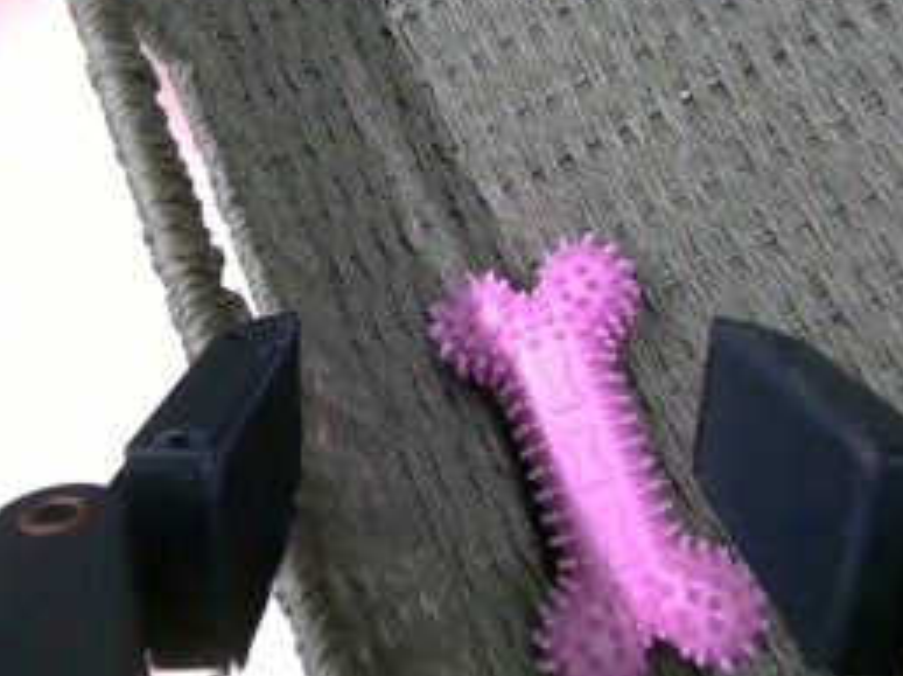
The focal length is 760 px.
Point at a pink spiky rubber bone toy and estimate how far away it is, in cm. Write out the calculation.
Pixel: (652, 583)
Edge pixels: (539, 287), (653, 637)
Span in pixels = √((653 - 539)² + (637 - 287)²) = 368 px
Actual span ≈ 9.1 cm
Distance from the camera = focal length · actual span / span in pixels = 760 · 9.1 / 368 = 18.8 cm
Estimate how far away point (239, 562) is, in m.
0.075
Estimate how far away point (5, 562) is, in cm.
6.0
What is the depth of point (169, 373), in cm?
25.9
